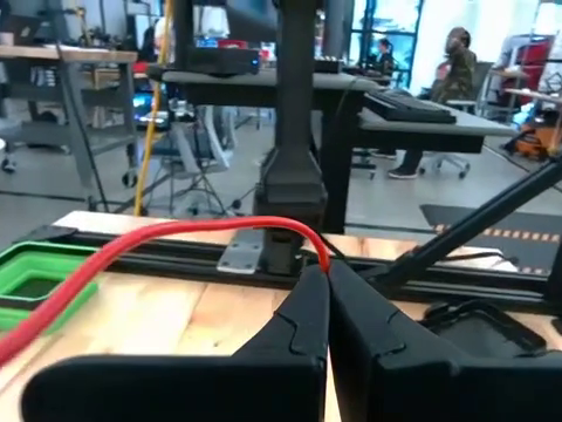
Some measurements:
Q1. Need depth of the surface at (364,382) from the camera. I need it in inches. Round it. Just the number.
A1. 3

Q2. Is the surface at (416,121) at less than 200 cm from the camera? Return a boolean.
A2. true

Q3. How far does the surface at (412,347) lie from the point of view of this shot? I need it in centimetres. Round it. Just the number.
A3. 6

